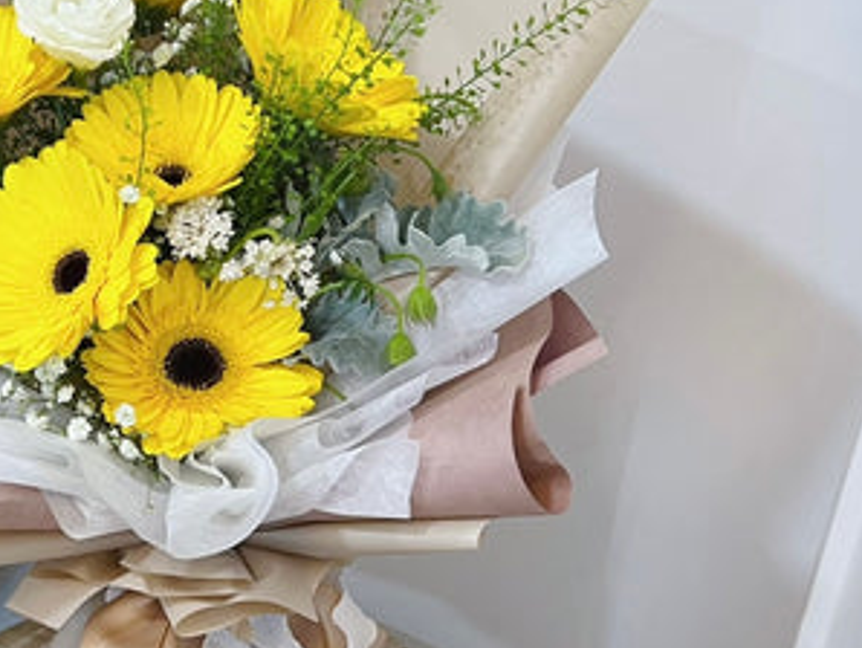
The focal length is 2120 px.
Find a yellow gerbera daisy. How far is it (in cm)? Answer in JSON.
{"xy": [201, 360], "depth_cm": 95.8}
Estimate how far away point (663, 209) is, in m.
1.217
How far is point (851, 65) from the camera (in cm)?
114.1
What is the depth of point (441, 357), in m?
0.959
